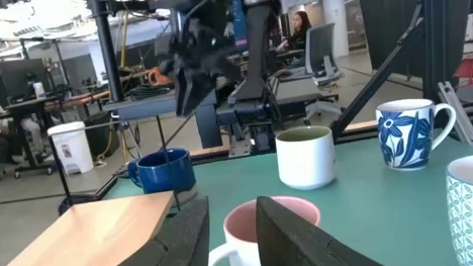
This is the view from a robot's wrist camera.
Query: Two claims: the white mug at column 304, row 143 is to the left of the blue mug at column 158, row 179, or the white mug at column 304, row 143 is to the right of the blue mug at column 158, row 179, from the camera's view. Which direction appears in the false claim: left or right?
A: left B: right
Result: A
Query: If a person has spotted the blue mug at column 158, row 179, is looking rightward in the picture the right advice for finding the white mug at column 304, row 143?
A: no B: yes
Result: B
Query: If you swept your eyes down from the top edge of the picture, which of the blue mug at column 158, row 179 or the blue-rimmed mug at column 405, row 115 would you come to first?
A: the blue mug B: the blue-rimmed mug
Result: B
